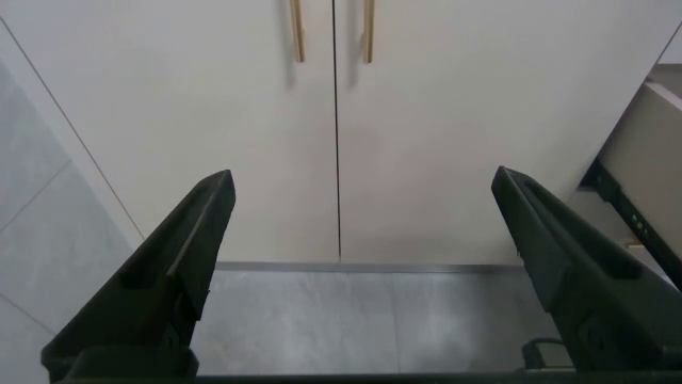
how about the surface at (68, 278), is it farther than 18 inches from the camera
1: No
2: Yes
2
the camera and the surface at (228, 72) more than 9 inches apart?
1: Yes
2: No
1
The surface at (212, 44) vs the surface at (356, 155): is the first one nearer the camera?
1: Yes
2: No
1
Between the surface at (306, 289) and the surface at (193, 122), what's closest to the camera?
1: the surface at (193, 122)
2: the surface at (306, 289)
1
Measure how far the surface at (212, 44) and the surface at (356, 155) are from each other.
1: 16.9 inches
2: 10.3 inches
2
Let me check the distance from the surface at (306, 289) to the surface at (618, 109).
1: 28.0 inches
2: 7.0 inches
3: 14.0 inches
4: 55.8 inches
1
From the surface at (68, 278), how far is the surface at (228, 72)?
1: 18.0 inches
2: 26.5 inches
1
Give me the depth of the surface at (618, 109).
1: 12.1 inches
2: 19.5 inches
2
